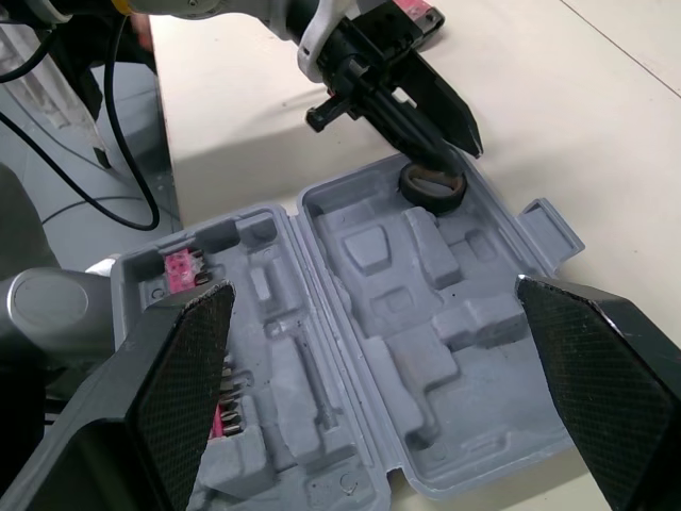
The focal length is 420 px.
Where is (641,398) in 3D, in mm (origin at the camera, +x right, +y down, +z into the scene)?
(45, 22, 62)

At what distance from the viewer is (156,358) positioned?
0.208 ft

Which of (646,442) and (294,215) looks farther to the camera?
(294,215)

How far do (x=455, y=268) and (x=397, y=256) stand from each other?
0.125 ft

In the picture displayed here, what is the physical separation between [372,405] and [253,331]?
8.5 cm

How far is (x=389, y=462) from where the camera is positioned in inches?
7.65

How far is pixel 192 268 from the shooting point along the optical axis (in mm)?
269

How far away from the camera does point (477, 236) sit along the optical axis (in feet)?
0.866

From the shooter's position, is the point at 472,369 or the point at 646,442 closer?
the point at 646,442

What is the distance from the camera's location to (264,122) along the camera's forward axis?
0.357 meters

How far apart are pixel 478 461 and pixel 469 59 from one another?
1.063ft

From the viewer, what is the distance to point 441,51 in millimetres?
377

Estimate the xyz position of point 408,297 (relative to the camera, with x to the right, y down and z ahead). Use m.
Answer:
(0.040, 0.026, 0.251)

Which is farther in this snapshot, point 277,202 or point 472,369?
point 277,202

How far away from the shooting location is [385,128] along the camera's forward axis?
25.4 cm

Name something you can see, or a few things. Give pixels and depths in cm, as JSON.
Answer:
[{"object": "tape roll", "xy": [431, 198], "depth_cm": 27.3}]

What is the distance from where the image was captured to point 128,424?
5.5 cm

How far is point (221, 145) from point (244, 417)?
0.739 feet
